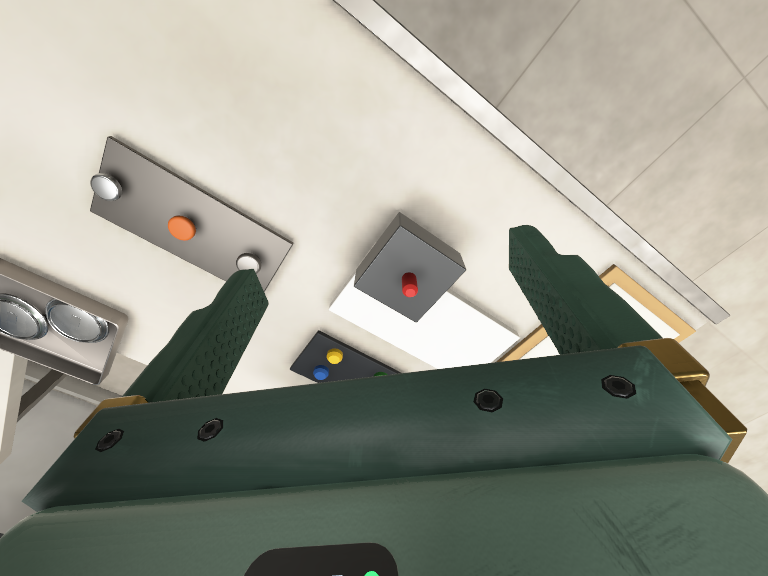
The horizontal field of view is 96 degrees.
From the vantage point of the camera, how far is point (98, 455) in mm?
63

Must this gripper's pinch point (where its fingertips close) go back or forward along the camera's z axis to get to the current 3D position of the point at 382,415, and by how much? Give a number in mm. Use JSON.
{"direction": "back", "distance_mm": 93}

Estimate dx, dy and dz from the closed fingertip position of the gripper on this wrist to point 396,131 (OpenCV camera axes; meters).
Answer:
(0.017, -0.189, 0.281)

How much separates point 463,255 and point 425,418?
487 mm

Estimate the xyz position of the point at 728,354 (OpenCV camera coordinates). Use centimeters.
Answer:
(175.7, 33.9, 174.7)

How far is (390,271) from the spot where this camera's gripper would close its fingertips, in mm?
304

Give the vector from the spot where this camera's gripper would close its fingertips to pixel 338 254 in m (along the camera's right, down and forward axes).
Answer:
(-0.068, -0.043, 0.375)

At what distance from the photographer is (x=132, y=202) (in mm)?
475

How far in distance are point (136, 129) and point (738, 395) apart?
283.6cm

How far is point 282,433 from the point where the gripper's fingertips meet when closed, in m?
0.100

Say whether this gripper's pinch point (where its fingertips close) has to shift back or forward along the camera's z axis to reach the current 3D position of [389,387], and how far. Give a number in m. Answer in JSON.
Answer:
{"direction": "back", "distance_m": 0.088}

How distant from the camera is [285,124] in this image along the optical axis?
0.431 meters

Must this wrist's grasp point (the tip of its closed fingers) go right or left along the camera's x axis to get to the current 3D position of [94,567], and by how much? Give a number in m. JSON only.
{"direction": "left", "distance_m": 0.037}

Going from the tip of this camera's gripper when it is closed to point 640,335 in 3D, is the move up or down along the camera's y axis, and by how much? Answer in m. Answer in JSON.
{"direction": "down", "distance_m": 0.020}

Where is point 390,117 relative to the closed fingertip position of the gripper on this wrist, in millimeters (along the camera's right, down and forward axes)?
(10, -203, 272)

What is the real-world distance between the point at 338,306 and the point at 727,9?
1471 millimetres

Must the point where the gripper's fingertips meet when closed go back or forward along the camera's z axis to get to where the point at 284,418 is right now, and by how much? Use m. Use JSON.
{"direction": "back", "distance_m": 0.090}

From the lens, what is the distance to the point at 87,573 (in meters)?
0.046

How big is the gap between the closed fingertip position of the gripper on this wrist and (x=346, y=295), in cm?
39.8

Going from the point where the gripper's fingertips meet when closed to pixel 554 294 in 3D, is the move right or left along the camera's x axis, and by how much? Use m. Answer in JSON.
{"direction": "right", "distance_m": 0.053}
